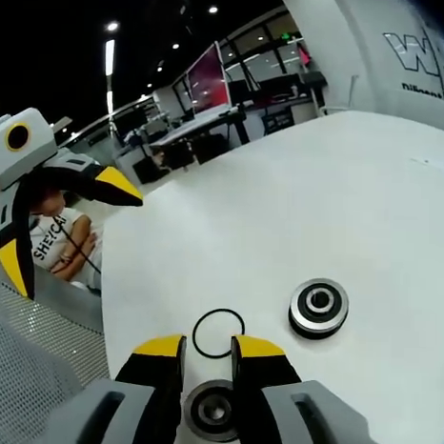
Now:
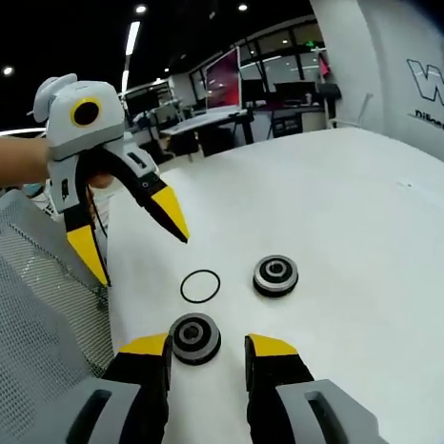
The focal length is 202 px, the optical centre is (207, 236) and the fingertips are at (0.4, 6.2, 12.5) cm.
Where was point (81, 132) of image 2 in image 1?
[19, 157]
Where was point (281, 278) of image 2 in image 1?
[328, 315]
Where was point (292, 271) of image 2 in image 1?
[340, 300]
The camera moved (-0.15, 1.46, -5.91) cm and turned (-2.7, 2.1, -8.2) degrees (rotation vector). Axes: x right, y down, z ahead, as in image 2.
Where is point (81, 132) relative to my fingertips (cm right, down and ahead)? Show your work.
In image 1: (19, 157)
Lens distortion: too large to triangulate
Depth by eye ≈ 13.1 cm
Right of the camera ≈ -10.8 cm
Down from the camera ≈ -8.9 cm
Offset = (right, down, depth) - fingertips = (-10.8, -8.9, 13.1) - (0.4, 6.2, 12.5) = (-11.2, -15.1, 0.6) cm
Is that point where the fingertips would close? no
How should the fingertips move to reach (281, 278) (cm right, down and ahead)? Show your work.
In image 1: (328, 315)
Lens distortion: too large to triangulate
Depth by eye ≈ 16.8 cm
Right of the camera ≈ 6.5 cm
Down from the camera ≈ 3.7 cm
Offset = (right, down, depth) - fingertips = (6.5, 3.7, 16.8) - (0.4, 6.2, 12.5) = (6.1, -2.5, 4.3) cm
Is that point where the fingertips would close? no
